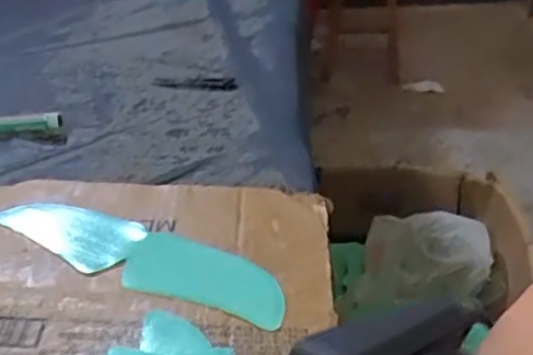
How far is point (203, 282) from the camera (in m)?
0.45
